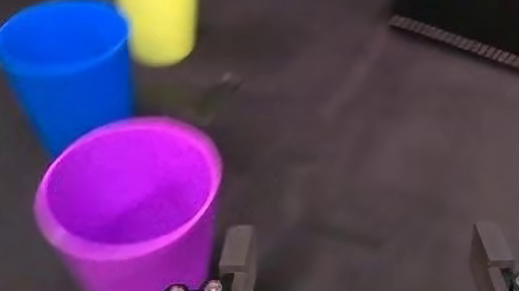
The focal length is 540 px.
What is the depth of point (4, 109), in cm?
33.7
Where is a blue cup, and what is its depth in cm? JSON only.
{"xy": [61, 55], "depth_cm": 30.3}
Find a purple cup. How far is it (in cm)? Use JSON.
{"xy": [126, 197], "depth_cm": 24.0}
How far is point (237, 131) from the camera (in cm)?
34.1
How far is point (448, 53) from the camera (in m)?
0.432
